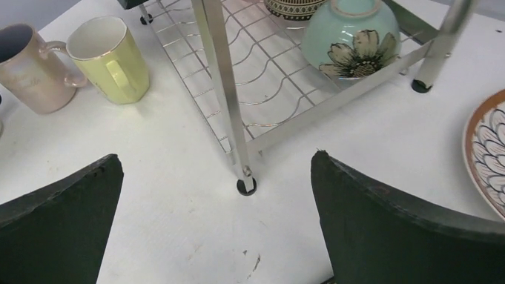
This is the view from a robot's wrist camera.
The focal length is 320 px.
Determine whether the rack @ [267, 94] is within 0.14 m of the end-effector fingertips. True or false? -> False
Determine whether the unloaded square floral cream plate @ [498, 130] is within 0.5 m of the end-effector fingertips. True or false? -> True
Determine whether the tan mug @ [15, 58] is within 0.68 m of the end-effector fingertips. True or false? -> True
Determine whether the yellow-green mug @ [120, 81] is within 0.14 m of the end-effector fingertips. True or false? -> False
